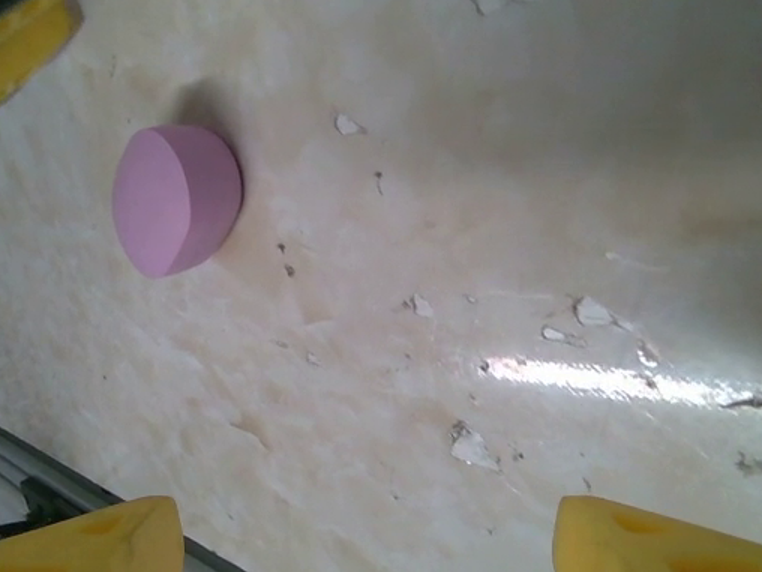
Right now, the pink disc is 13 cm from the gripper tips.
